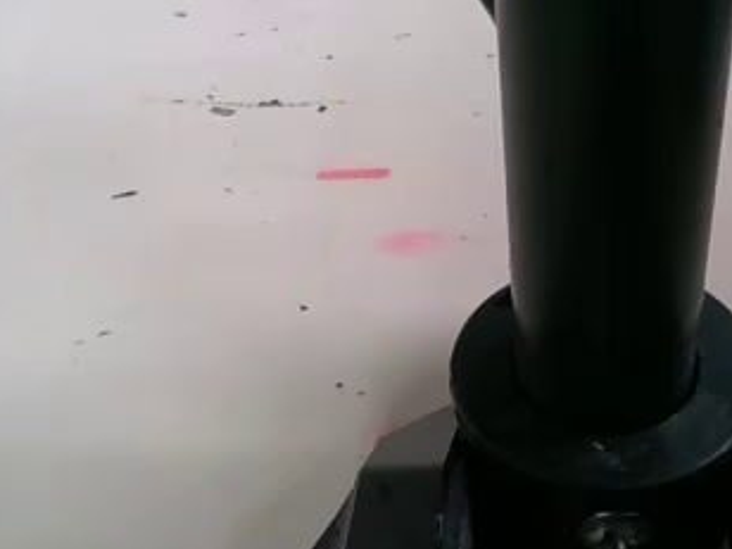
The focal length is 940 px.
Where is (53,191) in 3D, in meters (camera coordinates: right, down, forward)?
(-0.049, -0.013, 0.158)

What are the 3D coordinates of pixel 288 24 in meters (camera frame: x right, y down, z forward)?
(-0.014, -0.048, 0.188)

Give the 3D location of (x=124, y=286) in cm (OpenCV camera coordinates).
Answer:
(-3.3, 0.2, 13.8)

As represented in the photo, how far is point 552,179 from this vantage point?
0.067m

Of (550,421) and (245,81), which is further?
(245,81)

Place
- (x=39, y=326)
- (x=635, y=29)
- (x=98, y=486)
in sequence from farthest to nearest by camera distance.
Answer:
(x=39, y=326) → (x=98, y=486) → (x=635, y=29)

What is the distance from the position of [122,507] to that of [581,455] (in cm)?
5.7

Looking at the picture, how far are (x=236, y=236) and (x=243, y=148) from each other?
2.2cm

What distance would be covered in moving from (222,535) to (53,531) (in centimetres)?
1.9

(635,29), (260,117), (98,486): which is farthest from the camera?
(260,117)

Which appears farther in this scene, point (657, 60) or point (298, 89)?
point (298, 89)

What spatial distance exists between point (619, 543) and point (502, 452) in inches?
0.50

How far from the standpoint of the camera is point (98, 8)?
0.202 m

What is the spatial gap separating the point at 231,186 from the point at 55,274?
2.9 centimetres

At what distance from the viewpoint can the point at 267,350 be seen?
0.124m

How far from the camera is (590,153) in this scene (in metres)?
0.064

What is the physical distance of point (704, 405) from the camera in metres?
0.077

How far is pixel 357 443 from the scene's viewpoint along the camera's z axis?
4.38 inches

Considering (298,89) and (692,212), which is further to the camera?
(298,89)

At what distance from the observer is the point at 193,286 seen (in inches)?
5.35

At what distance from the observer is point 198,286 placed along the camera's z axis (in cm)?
13.6

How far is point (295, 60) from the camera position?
0.584 feet
